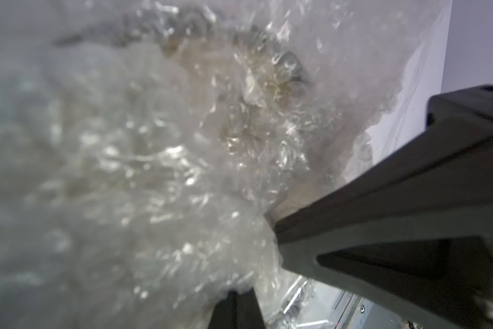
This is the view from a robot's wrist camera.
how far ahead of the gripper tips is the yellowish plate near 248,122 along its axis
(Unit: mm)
20 mm
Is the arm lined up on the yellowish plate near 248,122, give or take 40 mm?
No
